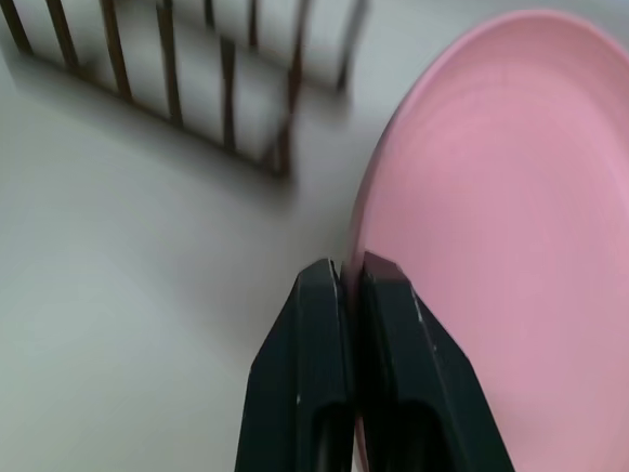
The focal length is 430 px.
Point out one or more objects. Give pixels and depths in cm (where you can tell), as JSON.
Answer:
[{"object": "pink plate", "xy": [528, 257], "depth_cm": 15.3}, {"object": "rack", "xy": [170, 70]}]

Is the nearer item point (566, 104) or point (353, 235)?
point (353, 235)

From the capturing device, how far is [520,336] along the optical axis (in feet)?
0.475

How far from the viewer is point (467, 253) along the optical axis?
0.448ft

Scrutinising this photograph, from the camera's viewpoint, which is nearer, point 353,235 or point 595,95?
point 353,235

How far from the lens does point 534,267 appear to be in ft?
0.505

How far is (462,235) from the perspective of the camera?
137 mm

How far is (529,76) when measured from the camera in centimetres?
15.4

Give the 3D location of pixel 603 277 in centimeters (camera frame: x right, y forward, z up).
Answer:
(11.9, 17.5, -1.7)

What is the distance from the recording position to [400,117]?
111mm

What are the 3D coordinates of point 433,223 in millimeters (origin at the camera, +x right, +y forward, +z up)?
(36, 130, 4)

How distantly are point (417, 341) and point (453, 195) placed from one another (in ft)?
0.266

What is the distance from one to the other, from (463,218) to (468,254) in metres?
0.012

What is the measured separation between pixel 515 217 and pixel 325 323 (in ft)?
0.363

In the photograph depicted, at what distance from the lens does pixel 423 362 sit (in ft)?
0.211

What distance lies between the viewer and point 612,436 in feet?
0.527

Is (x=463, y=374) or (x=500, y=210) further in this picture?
(x=500, y=210)

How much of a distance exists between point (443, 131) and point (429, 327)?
85 millimetres
